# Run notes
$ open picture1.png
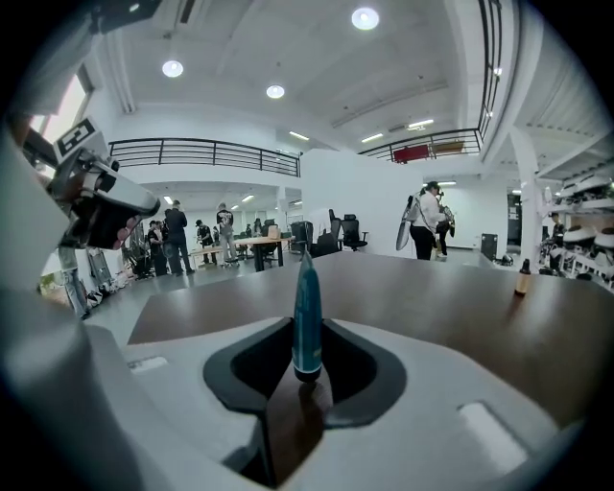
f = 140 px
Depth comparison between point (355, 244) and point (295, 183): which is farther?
Point (295, 183).
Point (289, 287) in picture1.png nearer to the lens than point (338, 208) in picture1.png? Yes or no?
Yes.
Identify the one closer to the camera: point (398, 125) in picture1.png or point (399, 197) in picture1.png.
Point (399, 197) in picture1.png.
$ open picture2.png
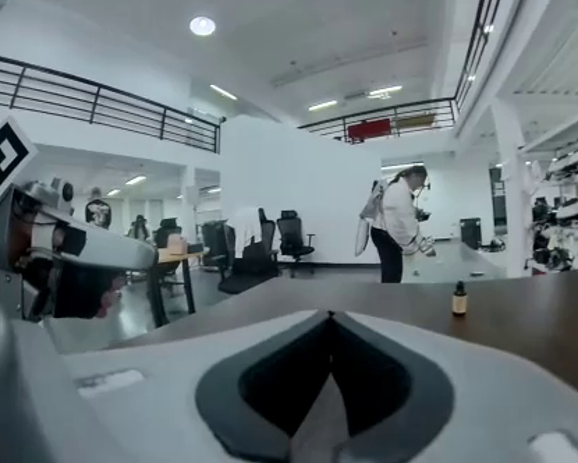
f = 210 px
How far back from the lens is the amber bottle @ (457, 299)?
0.37 metres.
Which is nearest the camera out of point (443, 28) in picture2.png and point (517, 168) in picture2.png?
Point (517, 168) in picture2.png.
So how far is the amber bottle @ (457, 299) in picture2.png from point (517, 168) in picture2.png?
2.52 metres.
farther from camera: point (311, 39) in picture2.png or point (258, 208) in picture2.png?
Point (311, 39) in picture2.png.
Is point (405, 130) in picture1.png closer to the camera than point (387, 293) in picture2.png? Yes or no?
No.
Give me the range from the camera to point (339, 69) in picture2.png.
5.61 metres.
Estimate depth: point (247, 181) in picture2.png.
4.65 metres.
